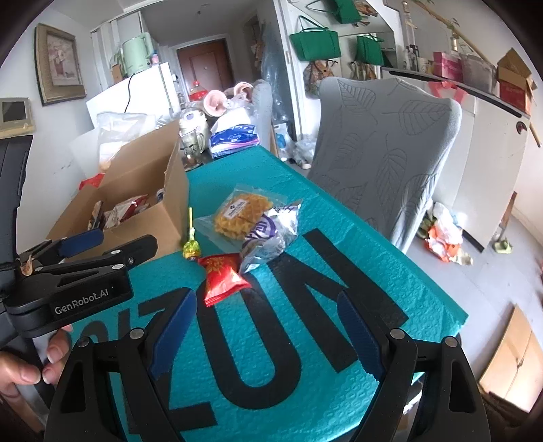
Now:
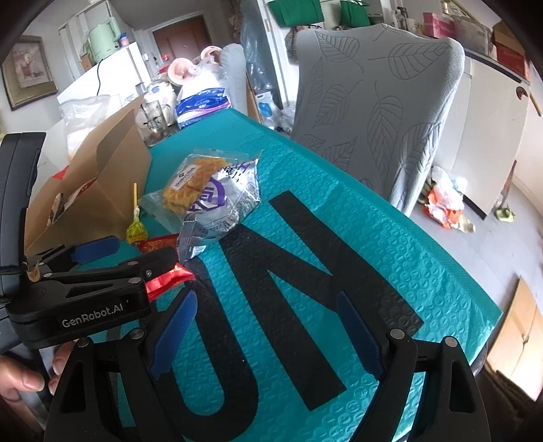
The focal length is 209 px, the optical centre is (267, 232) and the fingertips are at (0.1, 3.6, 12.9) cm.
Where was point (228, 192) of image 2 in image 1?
[278, 226]
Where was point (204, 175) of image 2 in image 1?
[253, 210]
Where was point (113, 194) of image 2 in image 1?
[172, 215]
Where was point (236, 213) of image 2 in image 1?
[283, 242]
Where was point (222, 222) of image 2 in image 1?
[275, 249]
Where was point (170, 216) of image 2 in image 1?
[223, 238]
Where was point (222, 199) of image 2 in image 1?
[273, 232]
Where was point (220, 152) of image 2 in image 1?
[262, 191]
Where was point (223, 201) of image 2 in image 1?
[274, 233]
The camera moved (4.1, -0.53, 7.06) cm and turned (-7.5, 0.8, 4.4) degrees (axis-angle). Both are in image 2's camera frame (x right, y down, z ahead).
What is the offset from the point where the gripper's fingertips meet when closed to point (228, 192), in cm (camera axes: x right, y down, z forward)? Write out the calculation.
Same point in image 1: (278, 226)
Lens distortion: small
Corrected for the turn = (278, 226) rotated by (7.5, -0.8, -4.4) degrees = (274, 198)
Disparity in x = 274 - 228 = 46 px
Pixels from centre = 274 - 267 = 7 px
Depth = (focal length * move right - pixels from centre * move ahead) / disparity = (209 * 4.1 - 7 * 7.06) / 46 = (856.9 - 49.42) / 46 = 807.48 / 46 = 17.6 cm
Right of the camera = (x - centre x) * depth / focal length = (228 - 267) * 17.6 / 209 = -3.3 cm
Down from the camera = (y - centre y) * depth / focal length = (192 - 232) * 17.6 / 209 = -3.4 cm
From the fingertips = (right, down, depth) - fingertips = (-3.3, -3.4, 17.6) - (0.1, 3.6, 12.9) = (-3.4, -7.0, 4.7) cm
Between the fingers? no
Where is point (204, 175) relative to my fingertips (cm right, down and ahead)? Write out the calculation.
Same point in image 1: (253, 210)
Lens distortion: too large to triangulate
Estimated depth ≈ 21.9 cm
Right of the camera ≈ -6.9 cm
Down from the camera ≈ -6.2 cm
From the fingertips = (right, down, depth) - fingertips = (-6.9, -6.2, 21.9) - (0.1, 3.6, 12.9) = (-7.0, -9.8, 9.0) cm
Between the fingers? no
